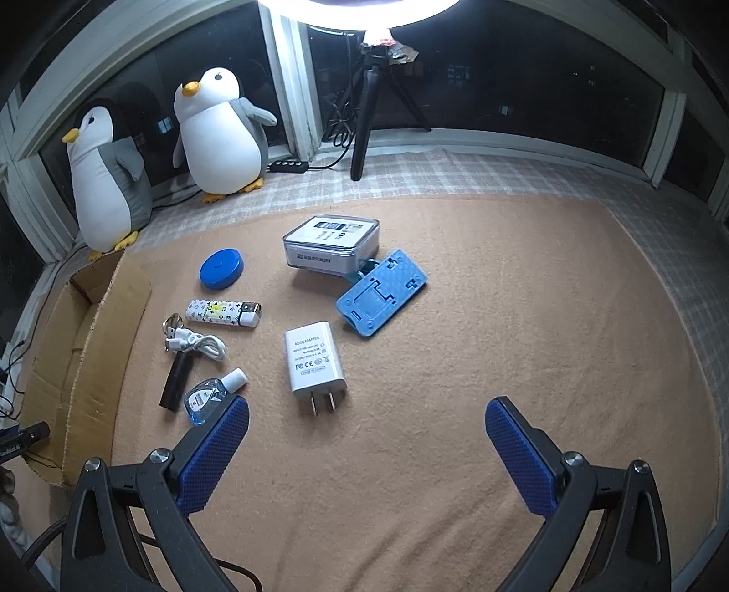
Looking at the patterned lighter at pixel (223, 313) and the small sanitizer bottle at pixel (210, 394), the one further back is the patterned lighter.
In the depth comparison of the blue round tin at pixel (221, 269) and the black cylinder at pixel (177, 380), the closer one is the black cylinder.
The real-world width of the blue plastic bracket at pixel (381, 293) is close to 3.9cm.
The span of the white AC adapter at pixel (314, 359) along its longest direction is 5.1cm.
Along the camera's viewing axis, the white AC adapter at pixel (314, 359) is 18.3cm out.
